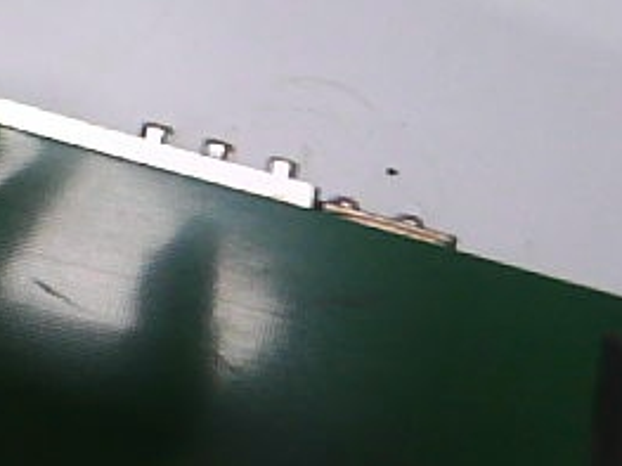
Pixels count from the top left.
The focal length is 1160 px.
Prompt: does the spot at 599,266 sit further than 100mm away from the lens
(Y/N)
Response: Y.

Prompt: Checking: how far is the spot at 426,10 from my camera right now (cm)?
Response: It's 32.3cm away.

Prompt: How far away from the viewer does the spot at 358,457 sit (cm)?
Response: Roughly 24.5cm.

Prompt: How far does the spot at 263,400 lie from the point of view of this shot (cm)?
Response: The spot at 263,400 sits about 24.0cm away.

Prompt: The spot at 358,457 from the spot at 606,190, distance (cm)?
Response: It's about 13.1cm.

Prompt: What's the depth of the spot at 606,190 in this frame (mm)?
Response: It's roughly 337mm from the lens.

